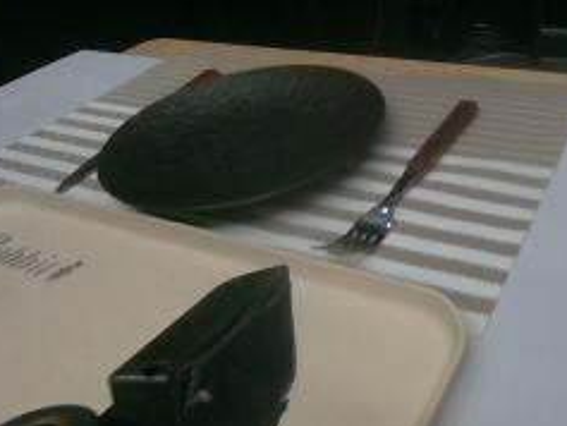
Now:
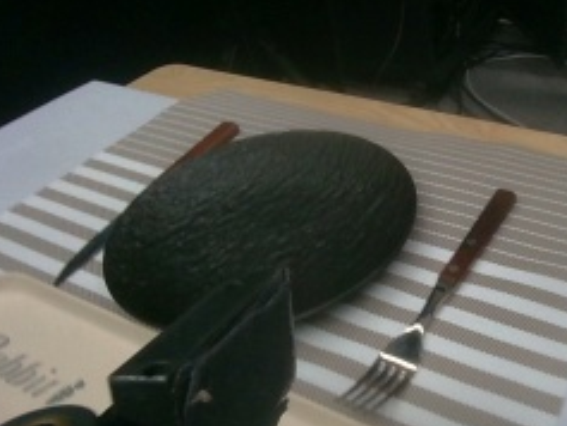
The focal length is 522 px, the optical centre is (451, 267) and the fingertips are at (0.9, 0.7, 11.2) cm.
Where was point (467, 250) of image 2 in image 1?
[432, 144]
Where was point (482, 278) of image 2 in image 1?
[446, 166]
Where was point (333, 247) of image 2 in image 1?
[310, 150]
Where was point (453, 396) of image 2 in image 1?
[420, 249]
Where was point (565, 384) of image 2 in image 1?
[521, 235]
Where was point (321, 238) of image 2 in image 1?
[299, 145]
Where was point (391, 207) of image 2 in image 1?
[362, 116]
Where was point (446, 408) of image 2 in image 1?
[413, 258]
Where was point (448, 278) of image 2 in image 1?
[415, 167]
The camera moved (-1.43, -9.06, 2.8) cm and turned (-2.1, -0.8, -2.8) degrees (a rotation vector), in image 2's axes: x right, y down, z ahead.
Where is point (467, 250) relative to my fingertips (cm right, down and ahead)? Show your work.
In image 1: (432, 144)
Lens distortion: small
Corrected for the turn = (432, 144) rotated by (2.1, 0.8, 2.8) degrees = (446, 123)
Disparity in y = 123 - 250 = -127 px
Pixels from centre = 123 - 267 = -144 px
Depth = (focal length · move down - pixels from centre · move ahead) / disparity = (522 · (-9.06) - (-144) · 2.8) / (-127) = (-4729.32 - (-403.2)) / (-127) = -4326.12 / (-127) = 34.1 cm
Right of the camera = (x - centre x) · depth / focal length = (467 - 451) · 34.1 / 522 = 1.0 cm
Down from the camera = (y - centre y) · depth / focal length = (250 - 267) · 34.1 / 522 = -1.1 cm
From the fingertips = (right, down, depth) - fingertips = (1.0, -1.1, 34.1) - (0.9, 0.7, 11.2) = (0.1, -1.8, 22.9) cm
Is that point where the fingertips would close? no
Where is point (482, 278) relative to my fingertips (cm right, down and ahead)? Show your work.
In image 1: (446, 166)
Lens distortion: small
Corrected for the turn = (446, 166) rotated by (2.1, 0.8, 2.8) degrees = (459, 146)
Disparity in y = 146 - 278 = -132 px
Pixels from centre = 146 - 267 = -121 px
Depth = (focal length · move down - pixels from centre · move ahead) / disparity = (522 · (-9.06) - (-121) · 2.8) / (-132) = (-4729.32 - (-338.8)) / (-132) = -4390.52 / (-132) = 33.3 cm
Right of the camera = (x - centre x) · depth / focal length = (482 - 451) · 33.3 / 522 = 2.0 cm
Down from the camera = (y - centre y) · depth / focal length = (278 - 267) · 33.3 / 522 = 0.7 cm
From the fingertips = (right, down, depth) - fingertips = (2.0, 0.7, 33.3) - (0.9, 0.7, 11.2) = (1.1, 0.0, 22.1) cm
Is that point where the fingertips would close? no
